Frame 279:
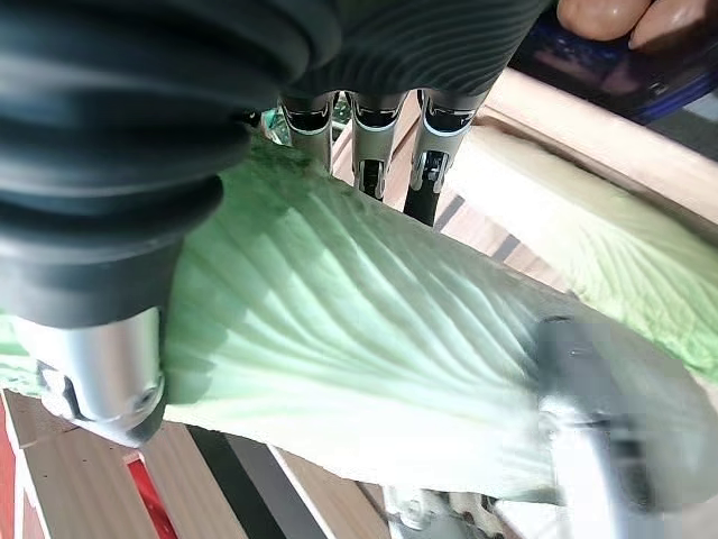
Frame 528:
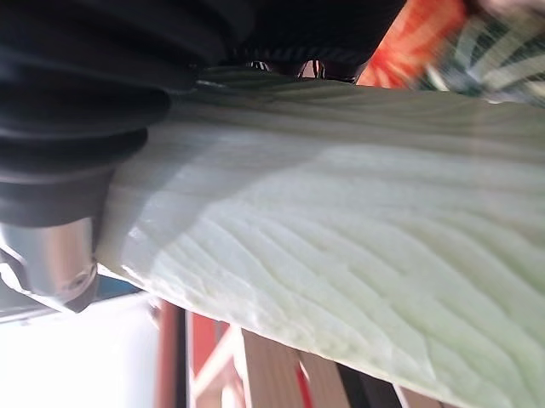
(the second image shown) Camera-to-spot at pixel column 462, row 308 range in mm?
73
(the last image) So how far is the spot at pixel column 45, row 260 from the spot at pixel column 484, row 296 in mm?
124
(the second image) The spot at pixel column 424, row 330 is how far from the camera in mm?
75
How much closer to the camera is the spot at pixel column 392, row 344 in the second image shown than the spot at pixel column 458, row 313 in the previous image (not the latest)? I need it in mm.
25
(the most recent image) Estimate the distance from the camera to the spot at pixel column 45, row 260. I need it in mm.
80
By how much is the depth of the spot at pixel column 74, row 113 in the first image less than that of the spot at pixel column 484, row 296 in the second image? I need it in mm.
27
